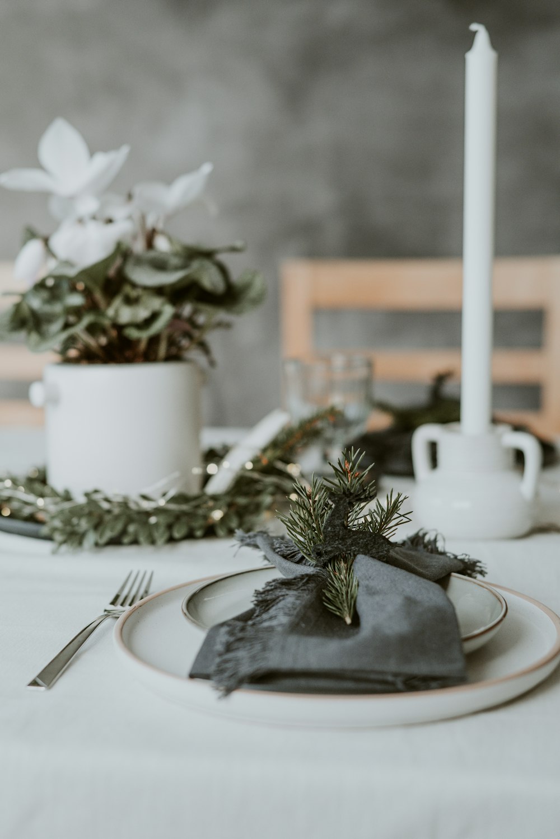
Input: Find the real distance, not the image one, between the pine sprig at (353, 518) and the white ceramic planter at (120, 425).
A) 16 centimeters
B) 25 centimeters
C) 10 centimeters
Output: B) 25 centimeters
Input: From the camera's point of view, which is nearer: the spot at pixel (364, 715) or the pine sprig at (353, 518)?
A) the spot at pixel (364, 715)
B) the pine sprig at (353, 518)
Output: A) the spot at pixel (364, 715)
Input: camera to the white ceramic candle holder at (474, 481) distance pls
A) 39 centimeters
B) 82 centimeters
C) 172 centimeters
D) 360 centimeters
Output: B) 82 centimeters
Input: Please compute the straight-line distance between the white ceramic candle holder at (474, 481) and the white taper candle at (477, 235).
A) 10 centimeters
B) 16 centimeters
C) 25 centimeters
D) 7 centimeters
Output: B) 16 centimeters
Input: How far from the spot at pixel (472, 479) is the spot at pixel (364, 715)?
A) 15 centimeters
B) 32 centimeters
Output: B) 32 centimeters
Input: Depth of the spot at pixel (55, 380) from the viewer?
A) 85 centimeters
B) 60 centimeters
C) 123 centimeters
D) 41 centimeters
Output: A) 85 centimeters
Input: Is the white ceramic planter at (120, 425) in excess of 200 centimeters from the lens?
A) Yes
B) No
Output: B) No
